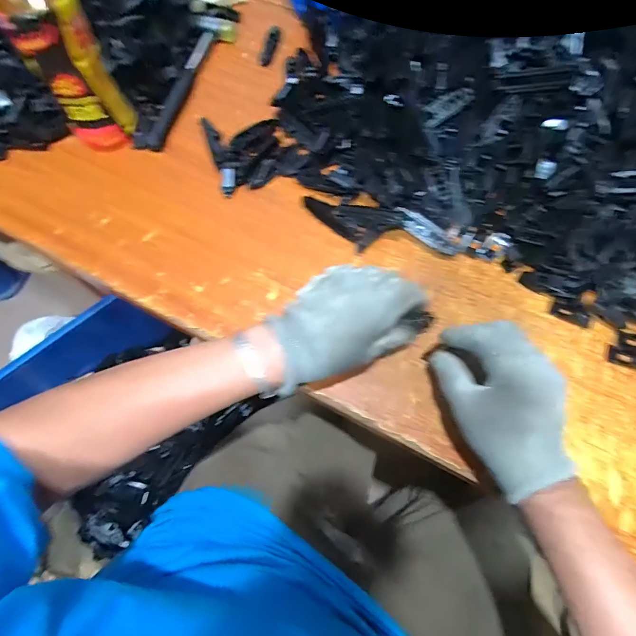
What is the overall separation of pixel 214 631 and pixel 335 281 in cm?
25.8

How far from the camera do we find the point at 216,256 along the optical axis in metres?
0.411

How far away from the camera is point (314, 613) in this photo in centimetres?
30.5

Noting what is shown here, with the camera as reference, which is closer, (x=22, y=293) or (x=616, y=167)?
(x=616, y=167)

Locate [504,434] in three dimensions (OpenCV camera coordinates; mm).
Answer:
(134, 84, 268)

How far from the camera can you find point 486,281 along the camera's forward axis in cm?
39.8

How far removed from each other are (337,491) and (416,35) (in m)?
0.533

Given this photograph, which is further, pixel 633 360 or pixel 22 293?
pixel 22 293

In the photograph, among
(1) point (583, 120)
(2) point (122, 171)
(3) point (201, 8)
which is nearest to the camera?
(1) point (583, 120)

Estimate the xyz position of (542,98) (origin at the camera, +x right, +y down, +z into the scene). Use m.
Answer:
(0.240, -0.234, 0.397)

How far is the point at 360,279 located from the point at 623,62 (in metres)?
0.367

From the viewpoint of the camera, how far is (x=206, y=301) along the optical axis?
0.391m

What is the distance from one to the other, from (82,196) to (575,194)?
541 millimetres

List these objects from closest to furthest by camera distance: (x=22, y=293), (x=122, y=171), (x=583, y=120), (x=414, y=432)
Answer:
(x=414, y=432) < (x=583, y=120) < (x=122, y=171) < (x=22, y=293)

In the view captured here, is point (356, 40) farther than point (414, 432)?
Yes

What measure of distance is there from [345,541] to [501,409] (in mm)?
235

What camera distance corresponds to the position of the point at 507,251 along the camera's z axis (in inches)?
15.82

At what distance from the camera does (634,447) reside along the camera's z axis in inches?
12.98

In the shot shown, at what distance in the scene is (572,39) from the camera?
400 millimetres

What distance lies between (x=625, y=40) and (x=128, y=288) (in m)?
0.594

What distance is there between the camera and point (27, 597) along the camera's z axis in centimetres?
18.4

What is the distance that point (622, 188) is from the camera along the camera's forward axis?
1.167 ft

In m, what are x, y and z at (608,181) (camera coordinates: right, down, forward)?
(0.285, -0.134, 0.366)
